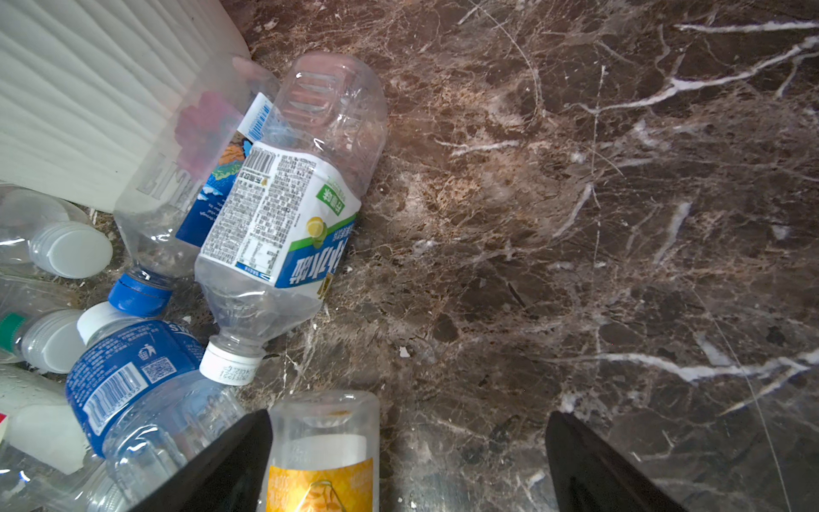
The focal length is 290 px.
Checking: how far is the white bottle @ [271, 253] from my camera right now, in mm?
Estimated at 153 mm.
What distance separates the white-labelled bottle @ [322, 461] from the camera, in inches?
Somewhere near 5.1 in.
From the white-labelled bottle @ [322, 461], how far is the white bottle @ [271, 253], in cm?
I'd say 9.8 cm.
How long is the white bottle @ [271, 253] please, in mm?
I'd guess 199 mm.
